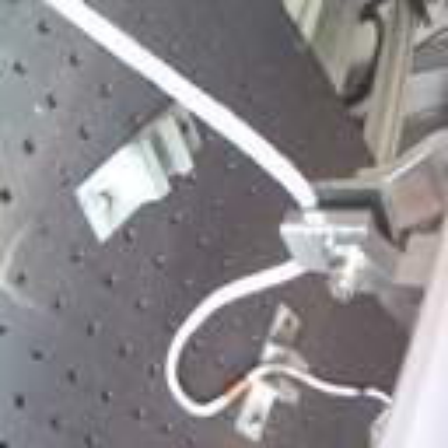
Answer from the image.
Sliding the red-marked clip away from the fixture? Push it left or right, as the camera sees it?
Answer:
right
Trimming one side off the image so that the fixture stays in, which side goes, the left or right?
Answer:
right
